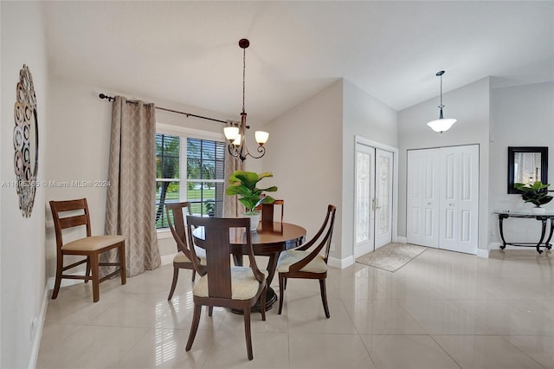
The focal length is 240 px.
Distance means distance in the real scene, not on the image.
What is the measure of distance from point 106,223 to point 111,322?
1388mm

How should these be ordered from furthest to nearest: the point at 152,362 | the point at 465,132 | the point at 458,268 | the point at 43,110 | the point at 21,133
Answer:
1. the point at 465,132
2. the point at 458,268
3. the point at 43,110
4. the point at 152,362
5. the point at 21,133

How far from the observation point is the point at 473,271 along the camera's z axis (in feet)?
11.7

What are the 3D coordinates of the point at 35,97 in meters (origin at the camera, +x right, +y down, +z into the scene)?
(-1.81, -0.65, 1.79)

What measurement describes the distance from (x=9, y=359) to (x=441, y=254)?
547 centimetres

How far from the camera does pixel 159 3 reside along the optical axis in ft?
6.63

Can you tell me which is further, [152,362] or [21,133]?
[152,362]

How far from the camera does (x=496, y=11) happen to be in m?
2.68

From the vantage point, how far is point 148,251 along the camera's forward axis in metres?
3.39

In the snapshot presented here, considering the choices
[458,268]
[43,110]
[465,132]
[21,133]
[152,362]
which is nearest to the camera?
[21,133]

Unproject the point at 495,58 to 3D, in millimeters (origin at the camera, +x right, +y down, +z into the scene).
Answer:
(3339, -1924, 3656)

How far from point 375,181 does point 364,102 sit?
1.46 metres

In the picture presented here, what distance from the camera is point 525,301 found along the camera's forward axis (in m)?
2.66

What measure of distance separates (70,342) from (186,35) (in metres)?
2.86

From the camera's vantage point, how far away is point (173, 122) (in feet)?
12.1

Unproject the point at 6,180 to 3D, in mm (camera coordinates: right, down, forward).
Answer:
(-1291, -19, 1143)

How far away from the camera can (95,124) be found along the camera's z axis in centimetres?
302

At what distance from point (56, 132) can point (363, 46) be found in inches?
148

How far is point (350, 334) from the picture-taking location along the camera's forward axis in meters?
2.01

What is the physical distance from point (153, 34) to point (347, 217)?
3.31 meters

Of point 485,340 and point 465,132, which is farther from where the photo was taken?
point 465,132

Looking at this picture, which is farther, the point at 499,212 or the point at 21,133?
the point at 499,212

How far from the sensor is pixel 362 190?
426cm
